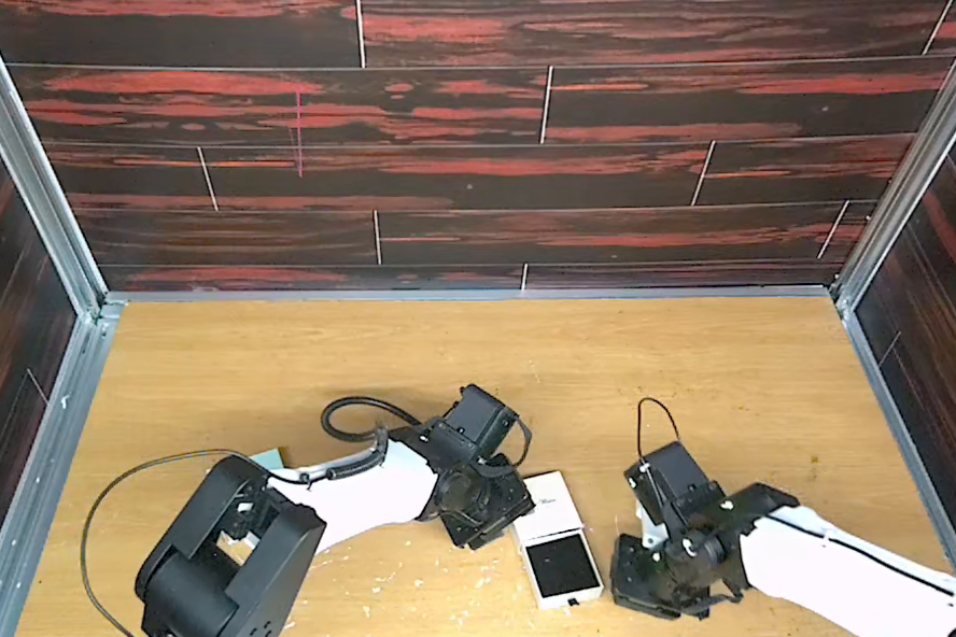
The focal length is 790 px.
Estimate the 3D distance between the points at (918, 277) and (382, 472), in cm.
85.3
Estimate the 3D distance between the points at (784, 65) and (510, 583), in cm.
70.1
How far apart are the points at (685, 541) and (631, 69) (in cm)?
58.3
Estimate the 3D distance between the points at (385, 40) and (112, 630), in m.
0.696
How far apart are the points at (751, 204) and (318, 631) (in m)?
0.817
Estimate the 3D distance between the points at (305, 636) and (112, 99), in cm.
69.6
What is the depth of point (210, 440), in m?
1.063
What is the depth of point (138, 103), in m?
0.991
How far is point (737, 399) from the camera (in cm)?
110.2
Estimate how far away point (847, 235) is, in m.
1.174
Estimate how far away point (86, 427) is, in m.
1.077
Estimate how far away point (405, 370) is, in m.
1.142
